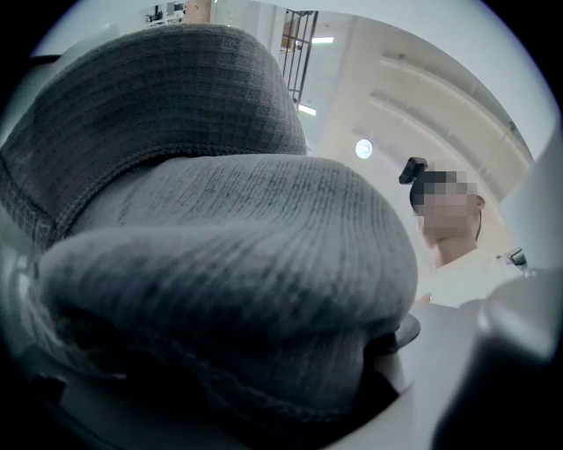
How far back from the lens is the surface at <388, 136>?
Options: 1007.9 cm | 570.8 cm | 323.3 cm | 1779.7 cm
323.3 cm

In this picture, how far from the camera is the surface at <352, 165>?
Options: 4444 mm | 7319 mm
4444 mm

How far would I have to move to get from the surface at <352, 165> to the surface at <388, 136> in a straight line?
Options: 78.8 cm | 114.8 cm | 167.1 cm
167.1 cm

